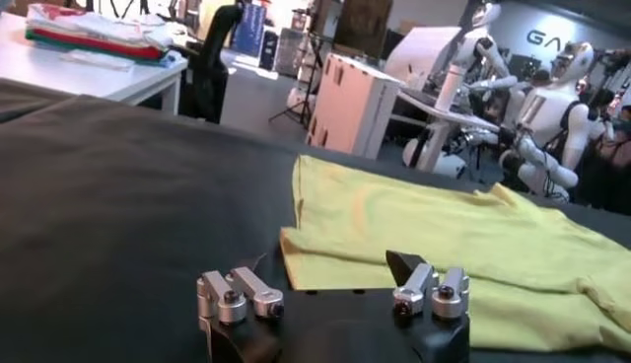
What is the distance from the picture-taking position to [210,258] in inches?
10.95

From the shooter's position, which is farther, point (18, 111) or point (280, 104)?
point (280, 104)

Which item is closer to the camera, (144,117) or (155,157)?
(155,157)

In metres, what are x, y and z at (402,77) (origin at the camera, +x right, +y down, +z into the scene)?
(0.678, -0.817, 2.519)

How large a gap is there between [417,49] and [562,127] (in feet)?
3.98

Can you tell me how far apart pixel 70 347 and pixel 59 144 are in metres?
0.28

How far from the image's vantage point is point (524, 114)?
191.1 cm

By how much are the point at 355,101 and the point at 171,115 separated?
2.879 feet

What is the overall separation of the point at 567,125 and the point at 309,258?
2.03 meters

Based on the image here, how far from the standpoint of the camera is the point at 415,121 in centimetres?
391.1

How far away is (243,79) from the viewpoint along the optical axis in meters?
4.82

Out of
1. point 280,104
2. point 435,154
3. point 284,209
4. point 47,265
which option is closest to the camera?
point 47,265

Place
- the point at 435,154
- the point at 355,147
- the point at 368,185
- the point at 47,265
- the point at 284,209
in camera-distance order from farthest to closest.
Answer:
1. the point at 435,154
2. the point at 355,147
3. the point at 368,185
4. the point at 284,209
5. the point at 47,265

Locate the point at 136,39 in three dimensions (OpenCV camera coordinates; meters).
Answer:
(-0.441, -0.350, 0.791)

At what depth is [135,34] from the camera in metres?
0.81

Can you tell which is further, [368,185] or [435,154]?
[435,154]

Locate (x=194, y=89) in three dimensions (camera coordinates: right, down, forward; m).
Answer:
(-0.624, -0.480, 1.666)

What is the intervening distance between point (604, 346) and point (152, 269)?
41.2 cm

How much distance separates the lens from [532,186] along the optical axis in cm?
192.0

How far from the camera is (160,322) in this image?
213mm

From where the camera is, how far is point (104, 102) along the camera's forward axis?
0.52 metres

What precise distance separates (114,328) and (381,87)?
3.680 ft

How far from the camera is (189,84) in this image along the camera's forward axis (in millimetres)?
1676
